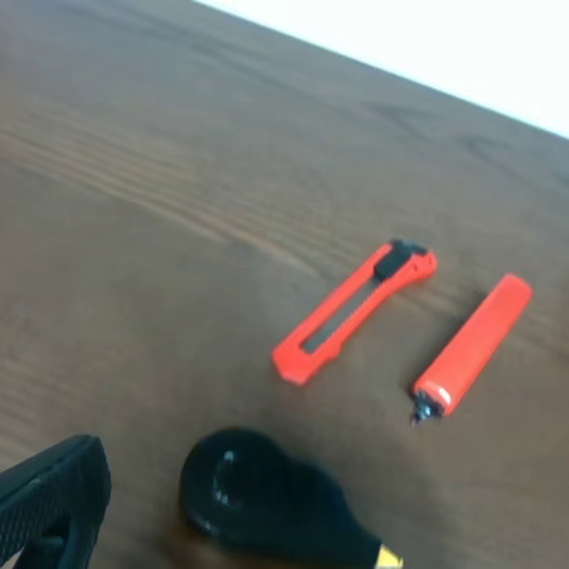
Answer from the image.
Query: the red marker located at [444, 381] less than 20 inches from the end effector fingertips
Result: yes
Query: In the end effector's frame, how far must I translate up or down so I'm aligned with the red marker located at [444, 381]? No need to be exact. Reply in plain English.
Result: For the arm to point straight at the red marker located at [444, 381], its up/down shift in the gripper's own frame is 3 inches down.
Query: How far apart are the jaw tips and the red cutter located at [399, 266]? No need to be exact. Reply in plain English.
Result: The gap from the gripper tips to the red cutter located at [399, 266] is around 9 inches.
